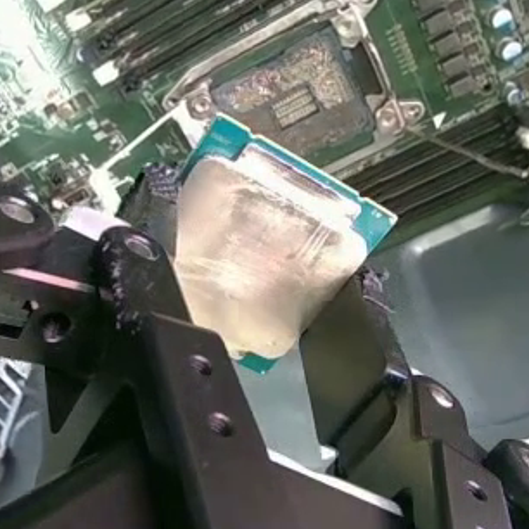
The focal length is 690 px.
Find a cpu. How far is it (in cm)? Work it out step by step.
Position in the image: (263, 256)
Endpoints: (176, 203), (332, 296)
Apparent size = √((332 - 176)² + (296 - 203)²) = 182 px
Actual size ≈ 4.0 cm
Depth = focal length · actual size / apparent size = 690 · 4.0 / 182 = 15.2 cm
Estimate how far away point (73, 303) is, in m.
0.11
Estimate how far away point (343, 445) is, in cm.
12.7
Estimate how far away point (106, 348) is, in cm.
9.9
